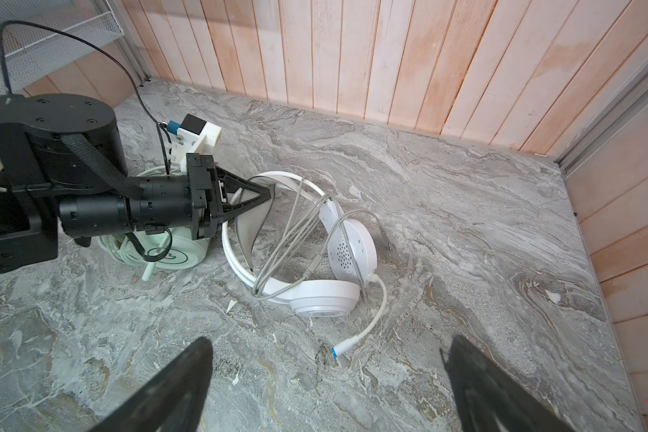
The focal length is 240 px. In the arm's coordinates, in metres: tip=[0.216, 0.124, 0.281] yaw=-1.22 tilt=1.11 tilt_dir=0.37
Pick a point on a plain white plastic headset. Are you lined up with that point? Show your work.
Plain white plastic headset: at (321, 295)
Spot straight below the gripper: (330, 387)
Gap right in the image ≈ -0.008 m
Gap up in the image ≈ 0.071 m
Image right, in the arm's axes = (cos(yaw), sin(yaw)) = (cos(-1.22), sin(-1.22)) = (0.344, -0.939)
Image up, in the arm's axes = (-sin(yaw), cos(yaw)) = (0.939, 0.344)
Move = gap right × image right + gap up × image up = -0.008 × (0.344, -0.939) + 0.071 × (0.939, 0.344) = (0.064, 0.032) m
Goal = tip + move = (0.216, 0.124) + (0.064, 0.032) = (0.280, 0.156) m
Distance to move = √(0.064² + 0.032²) = 0.072 m
Lined up (within 0.02 m)? 0.072 ≥ 0.02, so no
